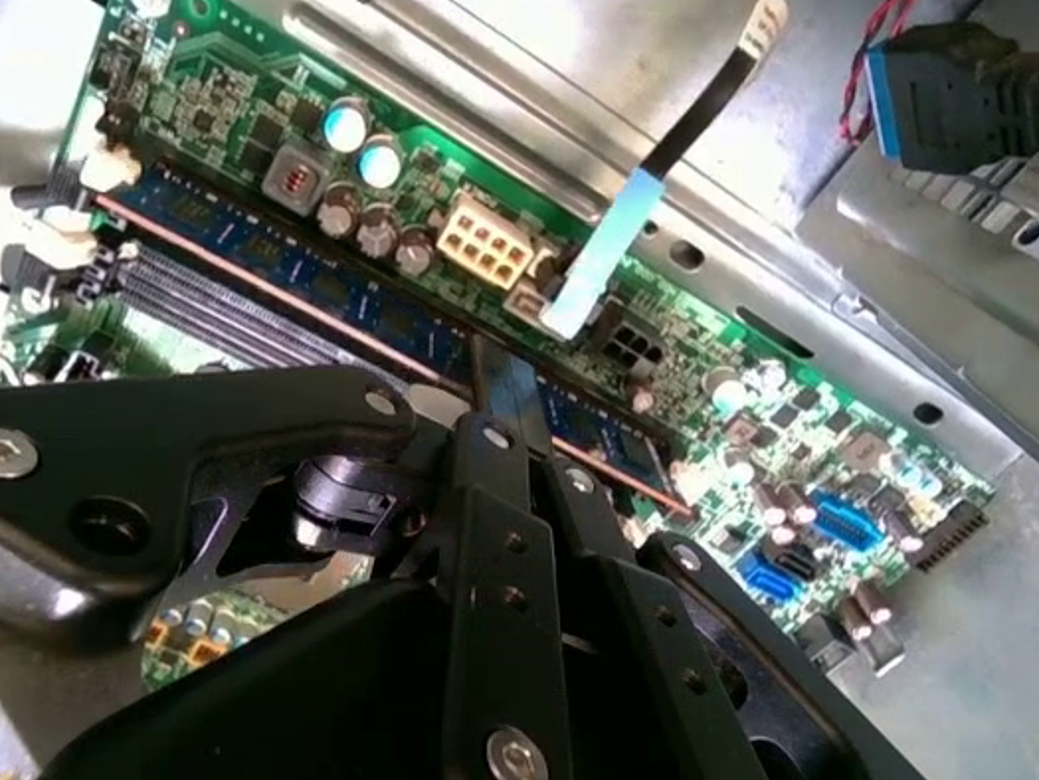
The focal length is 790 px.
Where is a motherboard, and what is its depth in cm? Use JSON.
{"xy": [287, 216], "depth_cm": 16.7}
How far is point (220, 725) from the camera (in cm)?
6.1
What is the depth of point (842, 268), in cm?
16.3
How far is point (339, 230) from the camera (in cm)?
16.0
